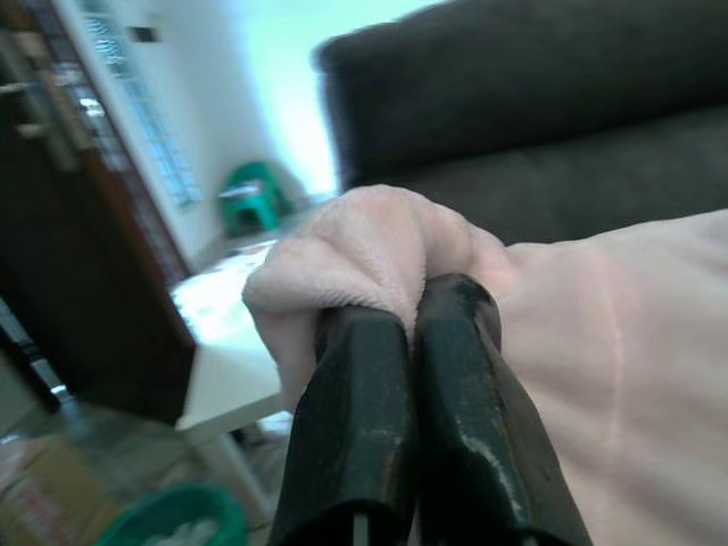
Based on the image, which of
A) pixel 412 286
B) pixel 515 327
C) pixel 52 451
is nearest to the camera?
pixel 412 286

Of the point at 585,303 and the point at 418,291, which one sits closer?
the point at 418,291

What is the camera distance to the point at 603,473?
0.086 meters

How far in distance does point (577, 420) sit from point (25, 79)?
3.788 ft

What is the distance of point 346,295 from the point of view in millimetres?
83

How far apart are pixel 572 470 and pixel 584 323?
34 mm

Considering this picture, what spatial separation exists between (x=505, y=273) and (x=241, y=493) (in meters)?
1.010

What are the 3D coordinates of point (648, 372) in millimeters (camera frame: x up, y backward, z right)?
(-21, -96, 61)

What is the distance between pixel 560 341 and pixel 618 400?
17 millimetres

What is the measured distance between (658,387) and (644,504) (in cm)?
2.4

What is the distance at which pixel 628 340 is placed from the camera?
10.2 cm

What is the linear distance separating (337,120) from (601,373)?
637 millimetres

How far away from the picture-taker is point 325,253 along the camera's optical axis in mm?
93

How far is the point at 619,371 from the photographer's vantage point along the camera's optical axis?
98 mm

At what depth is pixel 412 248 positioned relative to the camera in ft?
0.308

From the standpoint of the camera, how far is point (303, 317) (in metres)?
0.098

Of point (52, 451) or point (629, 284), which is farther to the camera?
point (52, 451)

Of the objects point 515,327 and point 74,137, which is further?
point 74,137

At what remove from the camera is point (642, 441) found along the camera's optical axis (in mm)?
88

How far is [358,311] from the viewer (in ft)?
0.255

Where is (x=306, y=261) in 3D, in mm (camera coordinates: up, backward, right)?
(2, -93, -11)

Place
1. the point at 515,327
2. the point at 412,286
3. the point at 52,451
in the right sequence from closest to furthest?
the point at 412,286 → the point at 515,327 → the point at 52,451

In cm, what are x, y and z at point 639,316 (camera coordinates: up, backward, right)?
(-1.0, -10.5, 6.4)
